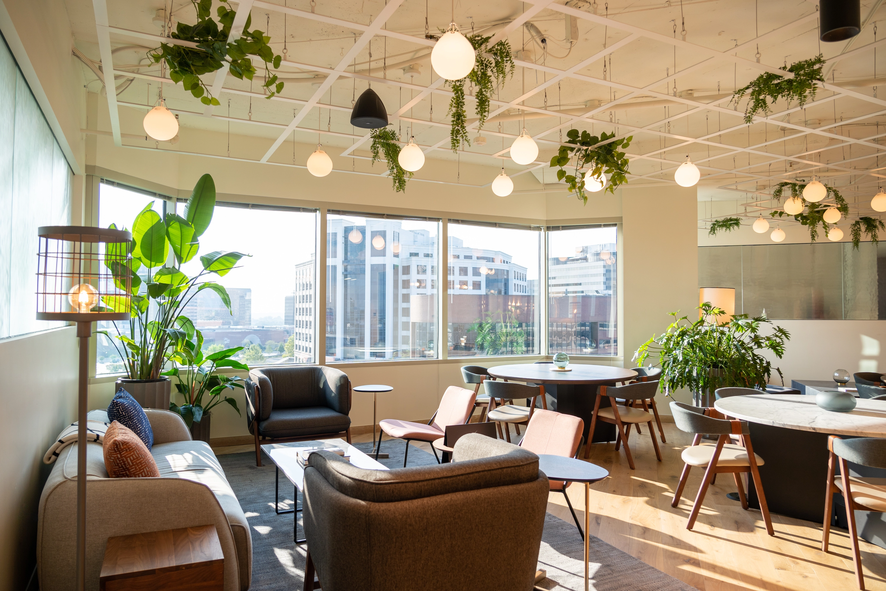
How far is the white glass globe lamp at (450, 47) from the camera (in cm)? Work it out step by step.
Edge pixels: (467, 39), (439, 76)
True size ≈ 23.6 cm
Apparent size = √((467 − 439)² + (76 − 39)²) = 46 px
Focal length ≈ 560 px
Distance = focal length × true size / apparent size = 560 × 23.6 / 46 = 287.3 cm
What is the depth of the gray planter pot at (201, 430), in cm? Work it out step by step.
Edge pixels: (207, 411), (206, 442)
True size ≈ 31.0 cm
Apparent size = √((207 − 206)² + (442 − 411)²) = 31 px
Distance = focal length × true size / apparent size = 560 × 31.0 / 31 = 560.0 cm
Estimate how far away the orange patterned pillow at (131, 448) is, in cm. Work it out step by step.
Edge pixels: (103, 459), (154, 459)
True size ≈ 24.8 cm
Apparent size = 154 − 103 = 51 px
Distance = focal length × true size / apparent size = 560 × 24.8 / 51 = 272.3 cm
